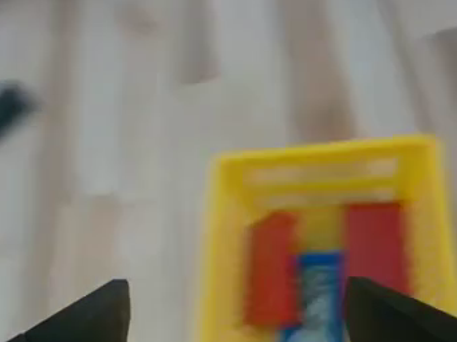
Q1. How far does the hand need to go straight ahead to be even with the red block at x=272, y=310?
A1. 97 millimeters.

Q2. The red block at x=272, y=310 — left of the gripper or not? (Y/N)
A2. N.

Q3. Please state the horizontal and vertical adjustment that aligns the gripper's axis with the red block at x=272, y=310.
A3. Right 25 millimeters and down 63 millimeters.

